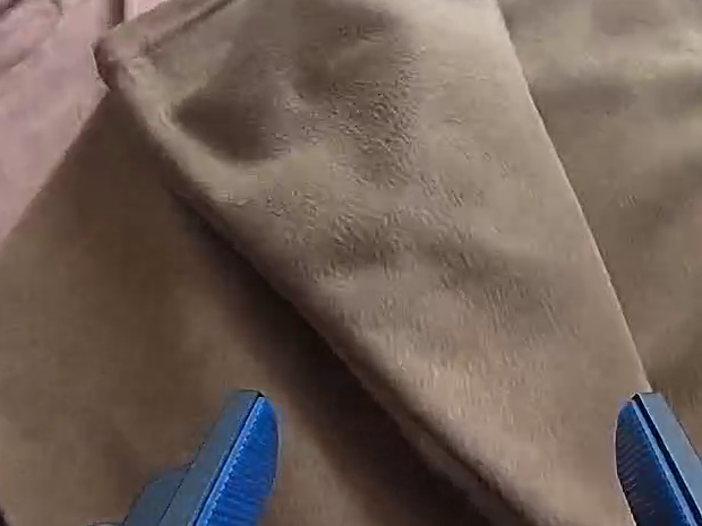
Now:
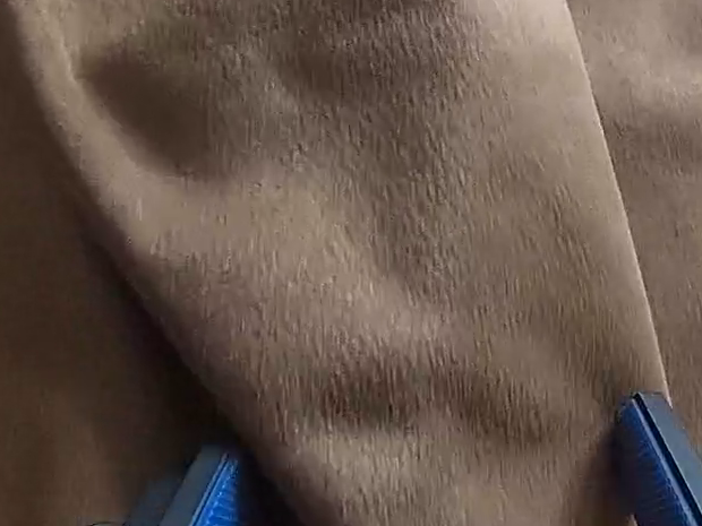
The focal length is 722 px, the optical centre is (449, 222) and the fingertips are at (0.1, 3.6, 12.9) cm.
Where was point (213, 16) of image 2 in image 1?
[253, 71]
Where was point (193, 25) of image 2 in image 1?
[242, 78]
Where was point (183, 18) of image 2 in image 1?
[235, 75]
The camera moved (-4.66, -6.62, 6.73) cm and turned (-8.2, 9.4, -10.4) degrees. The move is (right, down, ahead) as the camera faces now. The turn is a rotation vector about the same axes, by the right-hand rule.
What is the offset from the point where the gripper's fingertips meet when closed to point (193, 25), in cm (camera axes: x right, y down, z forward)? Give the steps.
In image 1: (242, 78)
Lens distortion: too large to triangulate
Depth ≈ 12.9 cm
Right of the camera ≈ -4.9 cm
Down from the camera ≈ -3.8 cm
From the fingertips = (right, down, depth) − fingertips = (-4.9, -3.8, 12.9) − (0.1, 3.6, 12.9) = (-5.0, -7.4, 0.0) cm
If I closed now, would that point be between the fingertips? no
